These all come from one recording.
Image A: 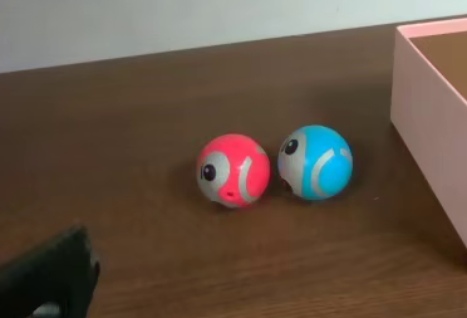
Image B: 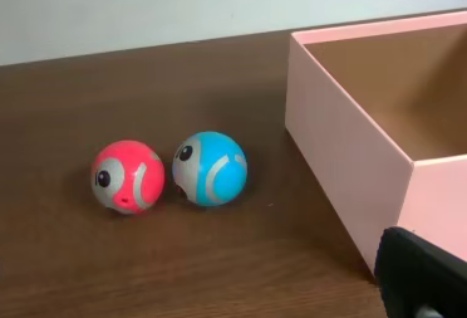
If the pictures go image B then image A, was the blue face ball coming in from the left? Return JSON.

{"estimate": "yes"}

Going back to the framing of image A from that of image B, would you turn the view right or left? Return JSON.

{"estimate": "left"}

